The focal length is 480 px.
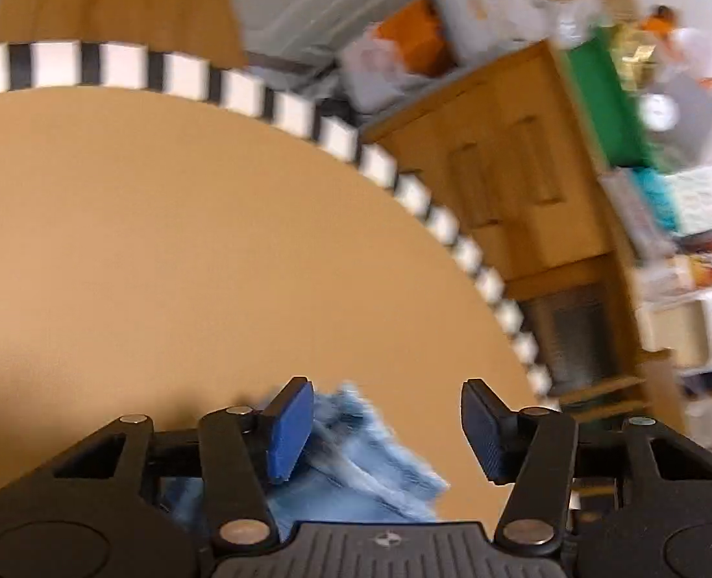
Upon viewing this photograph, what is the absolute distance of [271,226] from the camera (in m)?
0.308

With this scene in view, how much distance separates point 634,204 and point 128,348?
0.769 metres

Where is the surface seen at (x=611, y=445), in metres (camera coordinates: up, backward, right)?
(-0.031, -0.082, 0.049)

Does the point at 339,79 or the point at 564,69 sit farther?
the point at 339,79

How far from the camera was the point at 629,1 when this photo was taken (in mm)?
919

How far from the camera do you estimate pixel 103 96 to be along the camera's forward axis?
0.754 ft

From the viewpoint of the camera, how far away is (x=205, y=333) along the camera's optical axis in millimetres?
258

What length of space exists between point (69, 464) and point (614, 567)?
90mm

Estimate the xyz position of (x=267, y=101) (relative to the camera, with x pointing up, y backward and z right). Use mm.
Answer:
(138, -337, -67)

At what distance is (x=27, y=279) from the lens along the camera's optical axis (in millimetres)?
188

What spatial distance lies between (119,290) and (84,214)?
4.2 cm

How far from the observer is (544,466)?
7.6cm

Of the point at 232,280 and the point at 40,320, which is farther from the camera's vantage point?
the point at 232,280

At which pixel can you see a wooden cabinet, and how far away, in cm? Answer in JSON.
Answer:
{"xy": [513, 173], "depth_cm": 85.7}

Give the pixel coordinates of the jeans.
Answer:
[357,471]

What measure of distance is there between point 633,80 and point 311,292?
734 mm

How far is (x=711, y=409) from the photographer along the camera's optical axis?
0.687 meters

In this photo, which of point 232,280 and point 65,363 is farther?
point 232,280

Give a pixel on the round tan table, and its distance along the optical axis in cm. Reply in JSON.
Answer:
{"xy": [123, 245], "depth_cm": 23.0}

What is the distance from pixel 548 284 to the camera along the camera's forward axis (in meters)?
0.843
